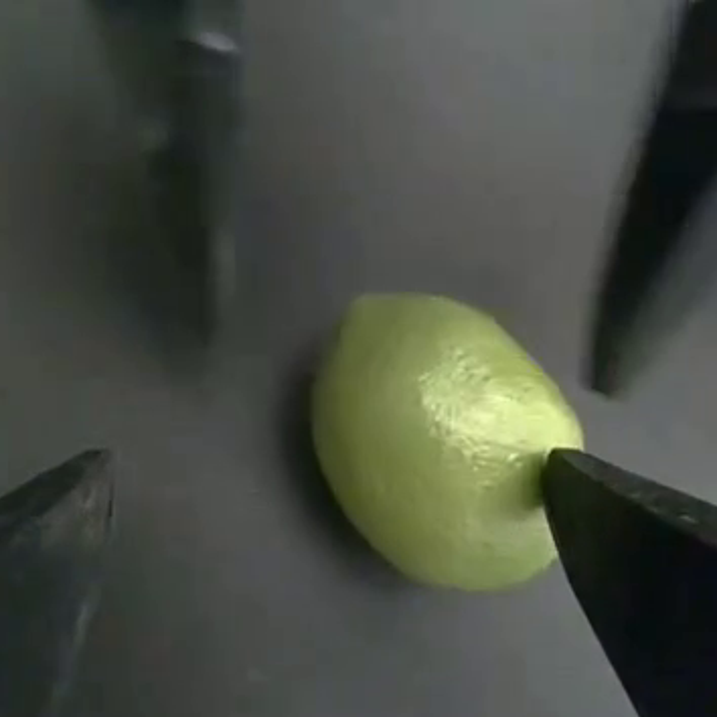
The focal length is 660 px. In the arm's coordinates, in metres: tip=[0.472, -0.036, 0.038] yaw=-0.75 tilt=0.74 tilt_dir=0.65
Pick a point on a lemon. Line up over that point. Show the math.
Lemon: pixel (444, 416)
Where the gripper would land: (288, 518)
Error right in the image ≈ 0.022 m
Error up in the image ≈ 0.013 m
Image right, in the arm's axes = (cos(yaw), sin(yaw)) = (cos(-0.75), sin(-0.75)) = (0.732, -0.682)
Image up, in the arm's axes = (-sin(yaw), cos(yaw)) = (0.682, 0.732)
Move = error right · image right + error up · image up = 0.022 · (0.732, -0.682) + 0.013 · (0.682, 0.732) = (0.025, -0.005) m
New position = tip + move = (0.472, -0.036) + (0.025, -0.005) = (0.497, -0.041) m
Length of the move = √(0.025² + (-0.005)²) = 0.025 m
Lined up before moving (within 0.02 m)? 0.025 ≥ 0.02, so no
